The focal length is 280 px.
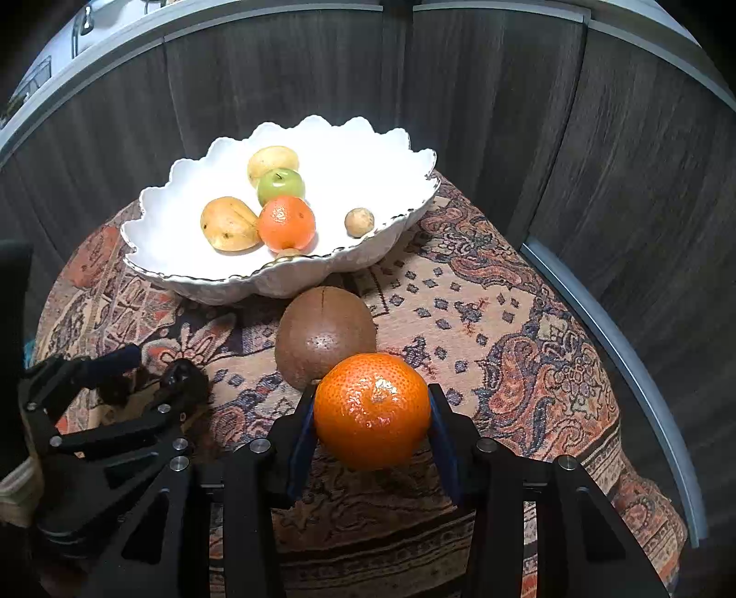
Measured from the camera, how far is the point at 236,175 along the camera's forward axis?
0.917ft

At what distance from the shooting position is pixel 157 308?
0.20 m

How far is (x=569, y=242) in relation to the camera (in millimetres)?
286

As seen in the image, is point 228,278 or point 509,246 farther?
point 509,246

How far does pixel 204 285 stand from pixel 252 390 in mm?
70

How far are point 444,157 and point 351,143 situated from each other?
230mm

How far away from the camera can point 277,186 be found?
224mm

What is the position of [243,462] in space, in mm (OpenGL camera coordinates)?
(-35, -39, -63)

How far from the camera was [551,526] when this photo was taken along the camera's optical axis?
46mm

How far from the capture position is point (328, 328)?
135 millimetres

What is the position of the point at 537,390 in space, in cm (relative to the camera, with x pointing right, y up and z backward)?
(10.8, -4.9, -15.9)

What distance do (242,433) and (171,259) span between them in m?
0.16

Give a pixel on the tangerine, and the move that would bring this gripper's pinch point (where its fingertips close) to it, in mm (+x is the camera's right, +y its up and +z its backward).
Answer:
[373, 409], offset (-1, 6, 39)

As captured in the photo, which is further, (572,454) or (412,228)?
(412,228)

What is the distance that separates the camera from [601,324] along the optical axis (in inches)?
10.73

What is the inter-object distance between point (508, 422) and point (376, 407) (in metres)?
0.10

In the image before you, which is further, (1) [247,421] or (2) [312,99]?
(2) [312,99]

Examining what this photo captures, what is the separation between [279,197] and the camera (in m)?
0.20
